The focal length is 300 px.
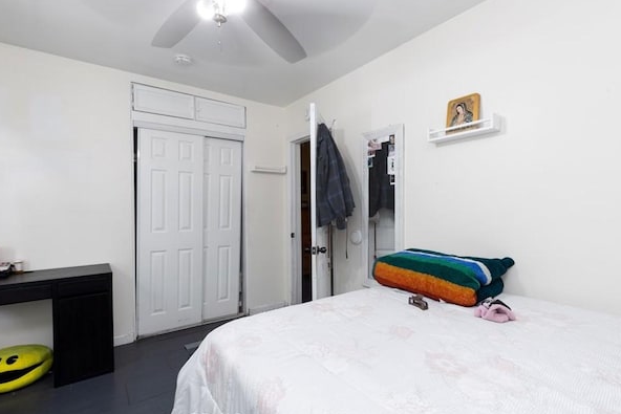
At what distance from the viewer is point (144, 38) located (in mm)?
2223

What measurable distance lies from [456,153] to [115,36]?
8.35 ft

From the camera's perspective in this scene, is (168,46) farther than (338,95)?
No

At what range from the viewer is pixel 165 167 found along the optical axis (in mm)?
3014

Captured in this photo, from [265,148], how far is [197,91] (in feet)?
3.10

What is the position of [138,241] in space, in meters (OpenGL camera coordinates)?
(-1.64, -0.33, -2.90)

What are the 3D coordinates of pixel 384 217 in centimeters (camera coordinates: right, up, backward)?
(61, -9, -247)

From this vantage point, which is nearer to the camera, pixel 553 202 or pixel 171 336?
pixel 553 202

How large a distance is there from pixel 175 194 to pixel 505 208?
283 cm

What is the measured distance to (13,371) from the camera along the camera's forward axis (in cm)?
207

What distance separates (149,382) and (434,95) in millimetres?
2855

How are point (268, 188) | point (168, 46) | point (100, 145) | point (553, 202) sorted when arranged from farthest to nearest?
1. point (268, 188)
2. point (100, 145)
3. point (168, 46)
4. point (553, 202)

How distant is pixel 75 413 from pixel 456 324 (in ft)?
7.37

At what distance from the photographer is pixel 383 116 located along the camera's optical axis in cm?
246

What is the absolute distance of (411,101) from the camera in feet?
7.35

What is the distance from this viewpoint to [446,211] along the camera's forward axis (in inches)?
79.7

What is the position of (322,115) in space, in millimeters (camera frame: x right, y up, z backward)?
(127, 944, -3107)

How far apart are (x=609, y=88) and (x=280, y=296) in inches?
133

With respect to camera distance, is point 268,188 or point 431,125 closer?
point 431,125

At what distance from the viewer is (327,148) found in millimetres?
2505

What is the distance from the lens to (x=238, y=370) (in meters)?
0.98

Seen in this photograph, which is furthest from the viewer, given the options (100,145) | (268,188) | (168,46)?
(268,188)

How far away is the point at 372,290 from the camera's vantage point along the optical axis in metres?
1.79
